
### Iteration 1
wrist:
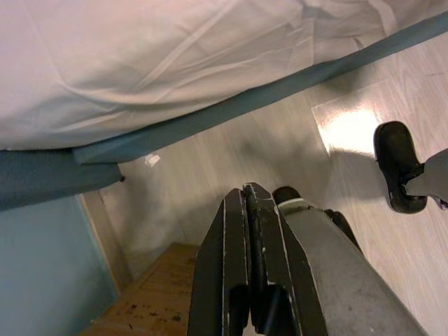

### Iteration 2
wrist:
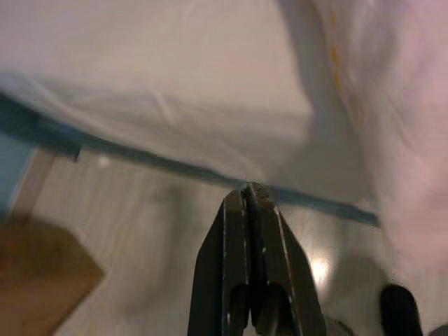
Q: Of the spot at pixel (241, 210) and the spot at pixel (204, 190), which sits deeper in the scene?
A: The spot at pixel (204, 190)
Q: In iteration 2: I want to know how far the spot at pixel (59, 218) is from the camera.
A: Around 83.0 cm
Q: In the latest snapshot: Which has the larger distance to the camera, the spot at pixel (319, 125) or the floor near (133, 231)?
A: The floor near (133, 231)
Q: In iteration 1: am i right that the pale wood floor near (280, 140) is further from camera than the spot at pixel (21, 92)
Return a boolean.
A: True
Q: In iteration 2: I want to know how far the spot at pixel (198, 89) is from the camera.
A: Around 36.8 cm
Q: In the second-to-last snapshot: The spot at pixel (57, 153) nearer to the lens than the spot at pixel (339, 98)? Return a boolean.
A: True
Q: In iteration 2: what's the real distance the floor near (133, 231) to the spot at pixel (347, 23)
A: Around 72.3 cm
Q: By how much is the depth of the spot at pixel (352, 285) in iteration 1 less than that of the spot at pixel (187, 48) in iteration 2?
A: 25.7 cm
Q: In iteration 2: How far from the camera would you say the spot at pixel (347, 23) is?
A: Around 21.6 cm
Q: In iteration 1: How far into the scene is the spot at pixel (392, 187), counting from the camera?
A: Around 60.2 cm
